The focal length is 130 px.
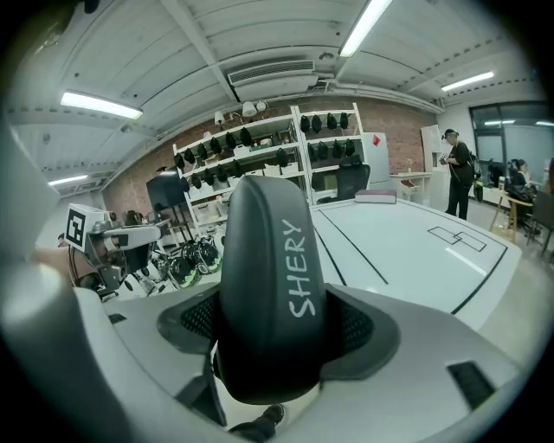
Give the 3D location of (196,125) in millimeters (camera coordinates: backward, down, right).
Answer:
(-2148, -1995, -1672)

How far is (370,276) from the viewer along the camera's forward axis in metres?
0.201

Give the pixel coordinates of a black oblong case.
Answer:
(269, 303)

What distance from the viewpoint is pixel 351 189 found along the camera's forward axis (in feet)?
5.257

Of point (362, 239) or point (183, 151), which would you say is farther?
point (183, 151)

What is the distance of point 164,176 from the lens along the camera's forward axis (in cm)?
211.4

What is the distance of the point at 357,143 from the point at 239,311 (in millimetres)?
2417

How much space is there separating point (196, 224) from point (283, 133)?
7.342 feet

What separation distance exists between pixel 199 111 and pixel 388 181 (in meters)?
3.890

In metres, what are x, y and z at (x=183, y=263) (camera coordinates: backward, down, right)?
(-1.395, 0.549, -1.156)

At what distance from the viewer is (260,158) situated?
6.922 ft

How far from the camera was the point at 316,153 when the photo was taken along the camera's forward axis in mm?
1690

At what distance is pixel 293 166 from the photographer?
71.44 inches

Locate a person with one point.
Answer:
(455,174)

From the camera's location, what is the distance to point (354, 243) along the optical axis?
12.40 inches

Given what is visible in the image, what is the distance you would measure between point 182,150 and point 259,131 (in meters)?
1.298

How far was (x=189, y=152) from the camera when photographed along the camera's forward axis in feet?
5.512

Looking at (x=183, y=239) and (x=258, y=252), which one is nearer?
(x=258, y=252)

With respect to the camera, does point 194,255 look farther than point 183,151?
No
